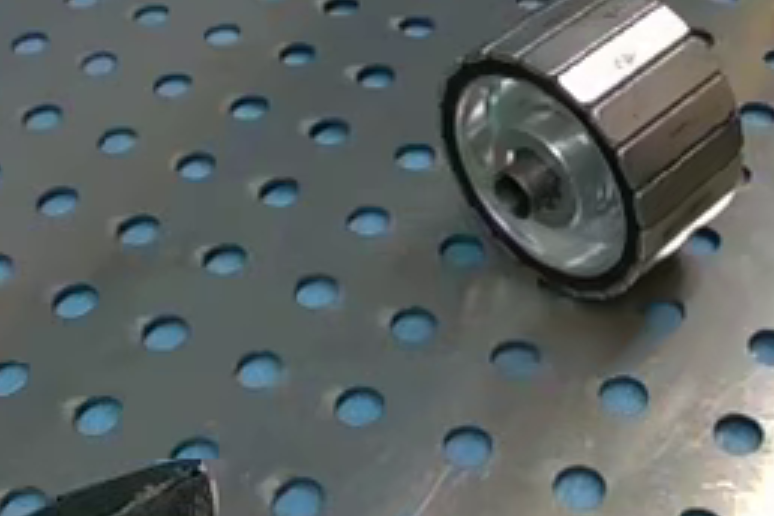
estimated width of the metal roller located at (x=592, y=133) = 4.2 centimetres
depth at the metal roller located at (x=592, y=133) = 15.8 centimetres
